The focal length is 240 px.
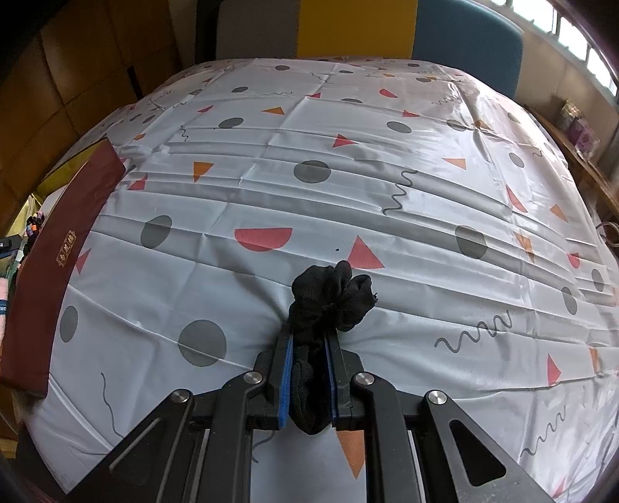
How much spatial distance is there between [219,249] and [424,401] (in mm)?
143

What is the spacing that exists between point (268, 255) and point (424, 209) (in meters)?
0.123

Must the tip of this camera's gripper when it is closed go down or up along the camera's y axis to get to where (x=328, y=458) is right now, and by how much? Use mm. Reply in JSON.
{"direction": "down", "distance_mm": 57}

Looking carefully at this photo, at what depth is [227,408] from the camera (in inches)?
2.47

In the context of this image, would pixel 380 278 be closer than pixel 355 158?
Yes

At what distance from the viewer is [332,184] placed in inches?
7.06

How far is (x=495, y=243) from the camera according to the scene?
15.1 cm

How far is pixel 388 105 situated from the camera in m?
0.265

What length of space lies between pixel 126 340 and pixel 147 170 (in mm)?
186

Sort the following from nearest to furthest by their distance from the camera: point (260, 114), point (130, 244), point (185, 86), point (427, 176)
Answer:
point (130, 244) < point (427, 176) < point (260, 114) < point (185, 86)

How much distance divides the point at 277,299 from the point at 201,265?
57 mm

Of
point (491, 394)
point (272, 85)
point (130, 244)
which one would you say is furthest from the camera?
point (272, 85)

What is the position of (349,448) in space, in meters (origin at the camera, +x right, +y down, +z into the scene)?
(0.021, 0.089, 0.093)

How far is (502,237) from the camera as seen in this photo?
0.153m

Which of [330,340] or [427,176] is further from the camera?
[427,176]

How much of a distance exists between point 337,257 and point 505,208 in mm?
188

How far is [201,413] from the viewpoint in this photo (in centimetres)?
6.3

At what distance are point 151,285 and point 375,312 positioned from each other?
145 millimetres

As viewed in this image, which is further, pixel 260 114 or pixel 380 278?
pixel 260 114

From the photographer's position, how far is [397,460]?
4.3cm

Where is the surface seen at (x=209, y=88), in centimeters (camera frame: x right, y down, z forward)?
(-19.7, -36.5, 34.2)

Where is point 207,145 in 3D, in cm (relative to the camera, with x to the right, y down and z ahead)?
(-10.9, -13.6, 21.7)

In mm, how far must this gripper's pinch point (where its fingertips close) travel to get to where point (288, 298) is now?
25

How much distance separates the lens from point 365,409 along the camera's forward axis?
0.068 meters

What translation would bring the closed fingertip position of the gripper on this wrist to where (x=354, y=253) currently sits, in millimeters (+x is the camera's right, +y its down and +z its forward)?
(28, -47, 19)

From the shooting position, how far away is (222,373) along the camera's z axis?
0.369 feet

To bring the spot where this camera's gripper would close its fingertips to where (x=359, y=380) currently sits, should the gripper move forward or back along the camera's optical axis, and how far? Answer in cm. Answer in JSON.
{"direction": "back", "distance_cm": 5.2}
